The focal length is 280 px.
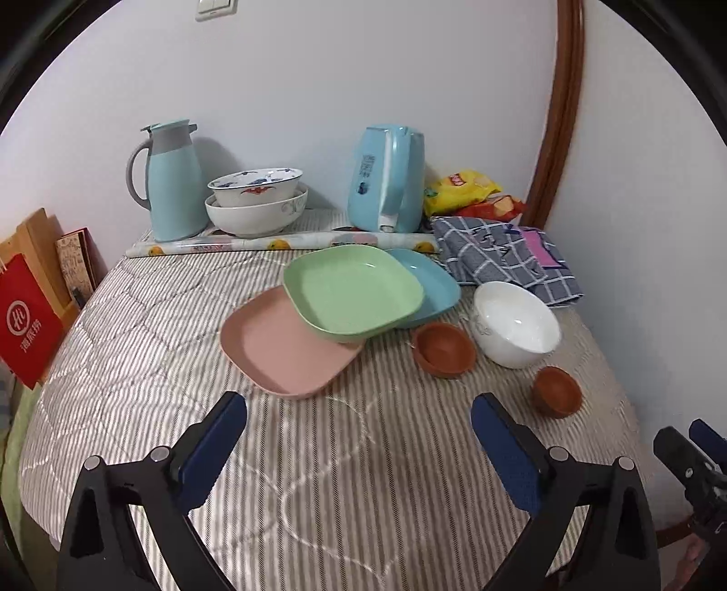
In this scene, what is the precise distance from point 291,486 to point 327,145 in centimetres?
59.1

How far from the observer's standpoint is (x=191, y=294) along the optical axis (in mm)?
357

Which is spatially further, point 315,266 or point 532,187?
point 532,187

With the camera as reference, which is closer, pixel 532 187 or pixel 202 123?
pixel 202 123

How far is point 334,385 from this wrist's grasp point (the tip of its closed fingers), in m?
0.15

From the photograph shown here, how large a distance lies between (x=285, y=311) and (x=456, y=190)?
0.42m

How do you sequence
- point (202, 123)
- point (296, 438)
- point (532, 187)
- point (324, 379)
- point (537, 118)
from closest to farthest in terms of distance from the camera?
point (296, 438) → point (324, 379) → point (202, 123) → point (537, 118) → point (532, 187)

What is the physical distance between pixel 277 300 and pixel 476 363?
255 millimetres

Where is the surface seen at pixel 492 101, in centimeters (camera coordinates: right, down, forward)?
(30.5, -49.4, 44.4)

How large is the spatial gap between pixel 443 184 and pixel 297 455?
1.836 ft

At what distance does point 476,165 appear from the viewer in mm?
558

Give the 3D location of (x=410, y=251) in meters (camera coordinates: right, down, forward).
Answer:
(0.080, -0.102, 0.422)

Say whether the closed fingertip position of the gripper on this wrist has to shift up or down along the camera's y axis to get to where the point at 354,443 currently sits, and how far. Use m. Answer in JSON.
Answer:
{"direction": "down", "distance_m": 0.080}

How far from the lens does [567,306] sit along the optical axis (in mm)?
418

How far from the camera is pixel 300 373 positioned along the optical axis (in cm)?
27.8

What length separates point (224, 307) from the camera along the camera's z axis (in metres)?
0.34

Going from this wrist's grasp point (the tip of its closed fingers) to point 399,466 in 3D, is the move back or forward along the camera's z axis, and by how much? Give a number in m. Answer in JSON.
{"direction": "forward", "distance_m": 0.090}

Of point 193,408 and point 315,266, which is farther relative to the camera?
point 315,266

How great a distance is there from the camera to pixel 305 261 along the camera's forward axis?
1.100 ft

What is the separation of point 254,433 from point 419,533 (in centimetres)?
17.0

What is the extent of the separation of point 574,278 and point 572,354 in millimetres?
168

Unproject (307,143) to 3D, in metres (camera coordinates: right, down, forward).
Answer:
(-0.108, -0.363, 0.497)

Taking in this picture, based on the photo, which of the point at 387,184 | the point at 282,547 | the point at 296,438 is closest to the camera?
the point at 282,547

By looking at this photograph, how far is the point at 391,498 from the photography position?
198 millimetres

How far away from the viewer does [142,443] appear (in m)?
0.20

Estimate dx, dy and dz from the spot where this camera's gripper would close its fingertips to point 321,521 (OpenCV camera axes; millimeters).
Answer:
(-30, 130, 49)

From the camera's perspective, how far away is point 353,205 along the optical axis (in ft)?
1.62
